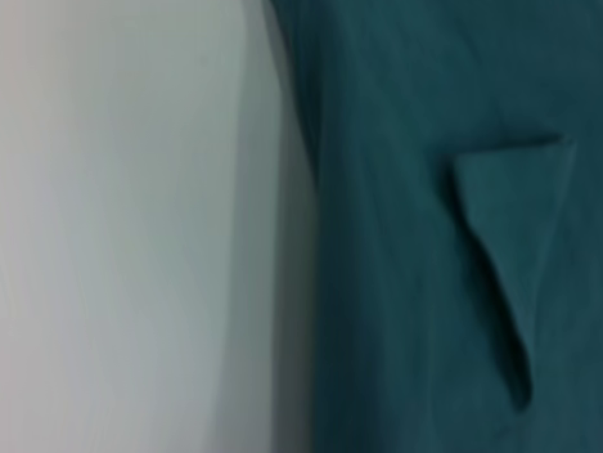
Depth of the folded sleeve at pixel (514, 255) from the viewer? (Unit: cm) The estimated depth of the folded sleeve at pixel (514, 255) from the camera is 26.3 centimetres.
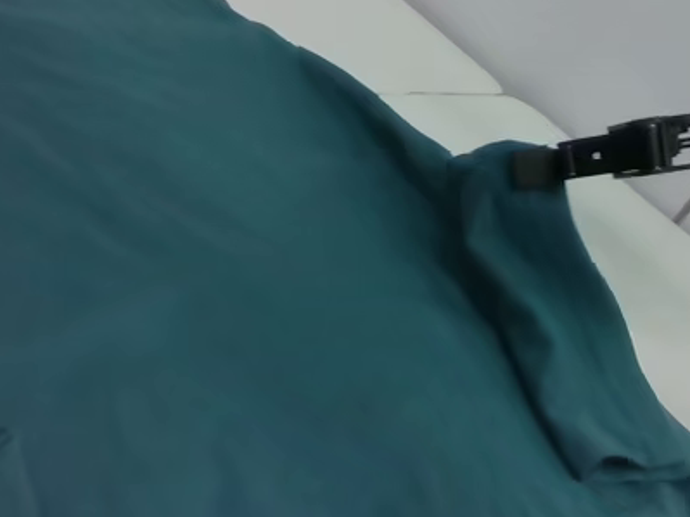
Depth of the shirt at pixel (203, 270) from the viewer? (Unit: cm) The estimated depth of the shirt at pixel (203, 270) from the camera is 43.6 centimetres.
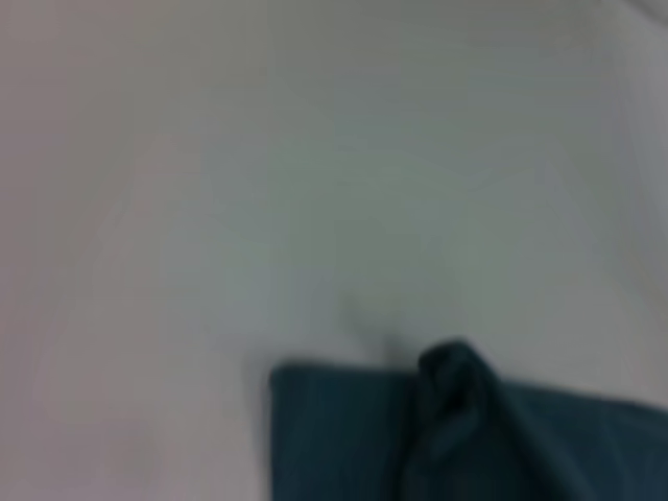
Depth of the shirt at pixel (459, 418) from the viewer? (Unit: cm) The estimated depth of the shirt at pixel (459, 418) from the camera is 26.8 centimetres.
